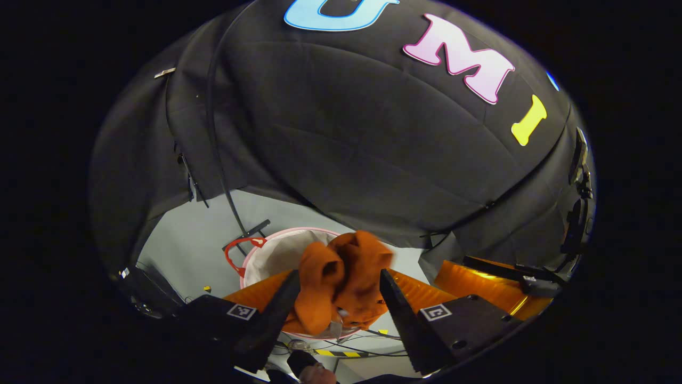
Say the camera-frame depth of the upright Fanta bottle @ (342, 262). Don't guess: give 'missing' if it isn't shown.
missing
